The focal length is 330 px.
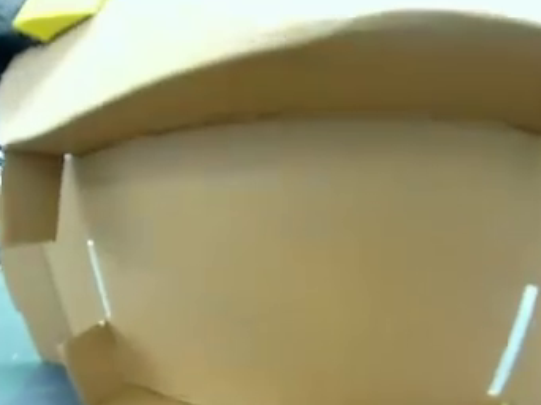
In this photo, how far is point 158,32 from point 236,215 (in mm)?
71

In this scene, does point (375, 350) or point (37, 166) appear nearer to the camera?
point (375, 350)

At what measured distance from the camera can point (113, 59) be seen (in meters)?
0.088

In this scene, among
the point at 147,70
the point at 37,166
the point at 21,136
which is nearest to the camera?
the point at 147,70

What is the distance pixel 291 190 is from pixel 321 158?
15mm

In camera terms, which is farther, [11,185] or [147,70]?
[11,185]

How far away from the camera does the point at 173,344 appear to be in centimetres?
14.8

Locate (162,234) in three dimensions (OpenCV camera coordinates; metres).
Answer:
(-0.047, 0.013, 0.138)

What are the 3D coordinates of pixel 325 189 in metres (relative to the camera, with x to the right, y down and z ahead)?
(0.018, -0.005, 0.110)

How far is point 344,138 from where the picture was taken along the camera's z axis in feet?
0.343

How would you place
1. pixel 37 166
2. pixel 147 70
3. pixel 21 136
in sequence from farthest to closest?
pixel 37 166, pixel 21 136, pixel 147 70

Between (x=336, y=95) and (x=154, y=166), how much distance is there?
0.080 meters

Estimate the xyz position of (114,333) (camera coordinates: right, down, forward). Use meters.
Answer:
(-0.090, 0.072, 0.165)

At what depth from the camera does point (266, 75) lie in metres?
0.083

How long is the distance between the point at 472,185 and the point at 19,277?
255 mm

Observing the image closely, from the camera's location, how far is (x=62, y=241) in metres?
0.169

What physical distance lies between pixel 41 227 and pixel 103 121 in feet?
0.247

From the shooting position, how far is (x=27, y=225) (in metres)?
0.130

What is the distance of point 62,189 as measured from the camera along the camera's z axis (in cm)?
16.0

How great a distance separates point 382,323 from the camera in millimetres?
107

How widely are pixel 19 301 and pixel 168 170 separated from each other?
0.163 metres

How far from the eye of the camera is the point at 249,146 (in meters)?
0.117
